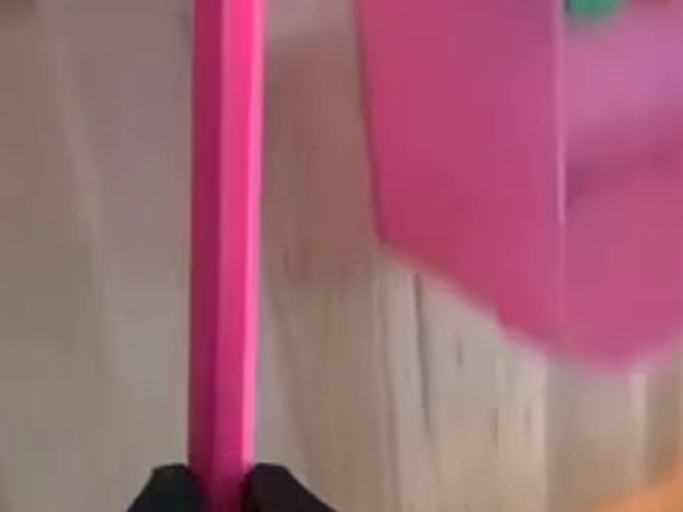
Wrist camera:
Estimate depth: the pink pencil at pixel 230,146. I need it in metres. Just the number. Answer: 0.097
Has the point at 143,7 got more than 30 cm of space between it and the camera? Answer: no
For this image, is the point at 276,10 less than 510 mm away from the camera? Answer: yes
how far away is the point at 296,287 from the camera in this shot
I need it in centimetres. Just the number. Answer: 24.3
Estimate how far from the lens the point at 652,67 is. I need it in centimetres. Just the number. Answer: 30.0
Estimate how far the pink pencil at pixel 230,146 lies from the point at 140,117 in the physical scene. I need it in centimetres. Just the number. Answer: 11.8
